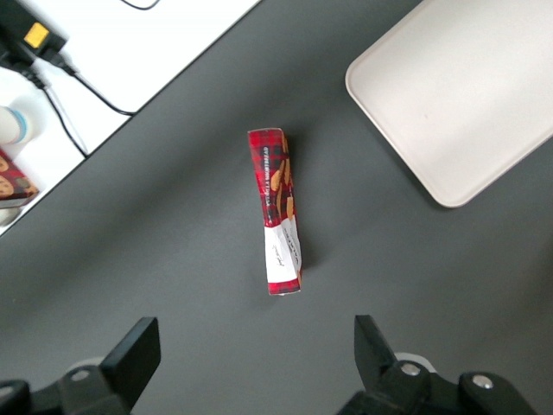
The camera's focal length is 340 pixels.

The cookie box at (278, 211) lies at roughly 42.9 centimeters from the camera.
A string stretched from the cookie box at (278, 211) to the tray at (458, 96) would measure 31.7 centimeters.
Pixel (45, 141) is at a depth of 53.0 centimeters.
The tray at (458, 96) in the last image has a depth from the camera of 48.7 centimeters.
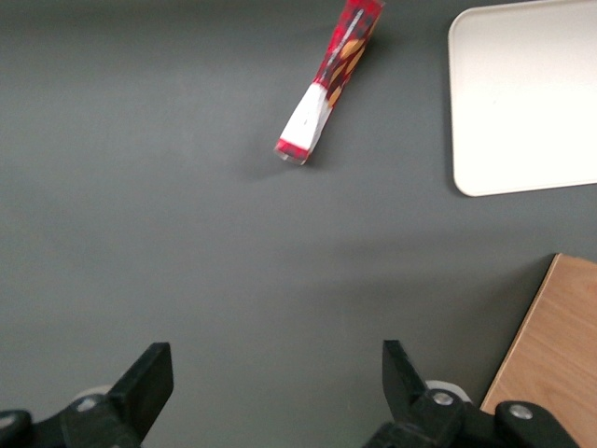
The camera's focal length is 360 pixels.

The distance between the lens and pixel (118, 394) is 11.3 centimeters.
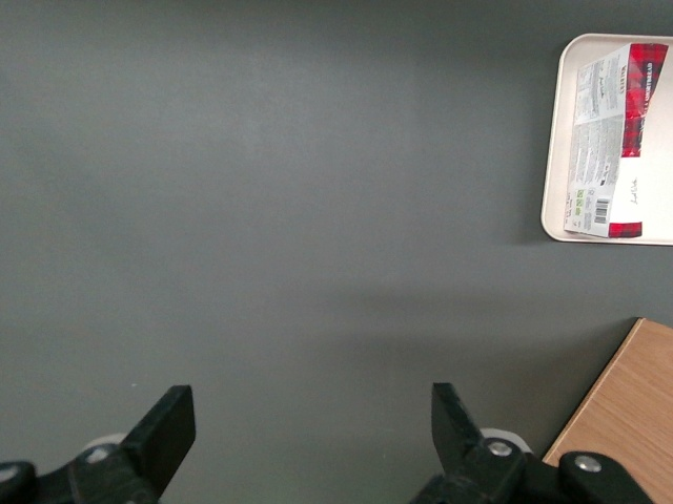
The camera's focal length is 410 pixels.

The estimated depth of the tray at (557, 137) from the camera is 54.1 centimeters.
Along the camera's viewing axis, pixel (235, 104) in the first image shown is 50.8 centimeters out.
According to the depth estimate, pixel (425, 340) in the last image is 58.8 centimeters from the camera.
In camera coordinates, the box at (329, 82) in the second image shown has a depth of 43.9 centimeters.
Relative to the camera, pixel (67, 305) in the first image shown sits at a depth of 55.7 centimeters.
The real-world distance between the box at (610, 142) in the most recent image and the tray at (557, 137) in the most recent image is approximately 7.8 centimeters.
